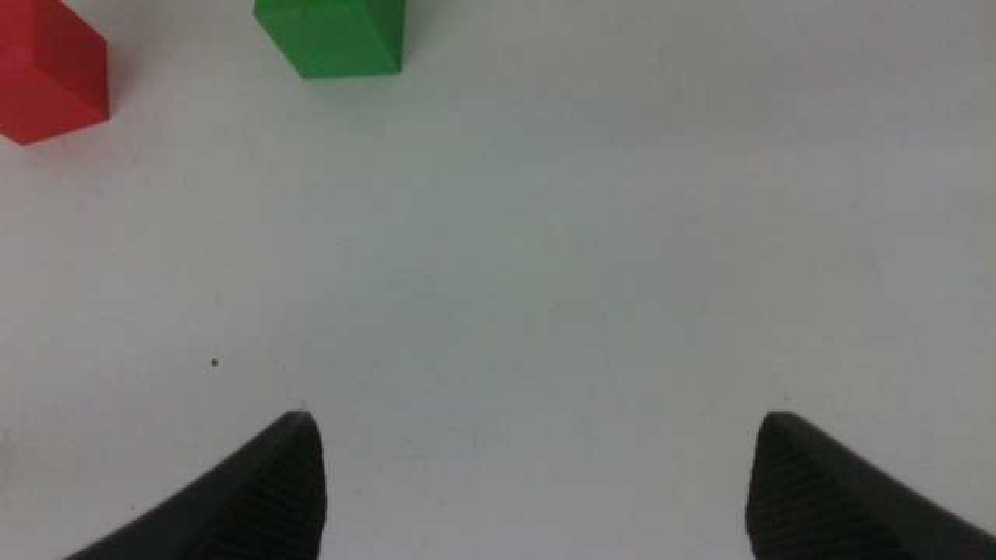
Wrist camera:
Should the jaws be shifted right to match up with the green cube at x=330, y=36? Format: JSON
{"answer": false}

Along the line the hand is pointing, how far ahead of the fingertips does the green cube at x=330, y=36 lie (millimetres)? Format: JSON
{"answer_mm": 238}

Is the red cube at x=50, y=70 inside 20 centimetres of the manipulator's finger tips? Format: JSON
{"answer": false}

